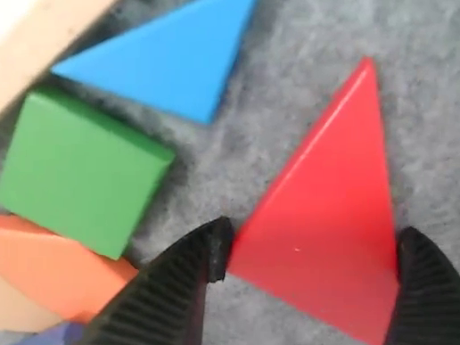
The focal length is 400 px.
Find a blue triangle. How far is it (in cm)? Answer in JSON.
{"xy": [174, 54], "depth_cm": 8.5}
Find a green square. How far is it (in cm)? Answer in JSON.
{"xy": [79, 170], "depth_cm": 10.1}
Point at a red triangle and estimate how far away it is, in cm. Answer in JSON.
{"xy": [339, 213], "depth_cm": 10.6}
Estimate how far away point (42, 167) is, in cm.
10.0
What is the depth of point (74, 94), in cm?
10.1
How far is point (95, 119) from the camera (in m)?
0.097
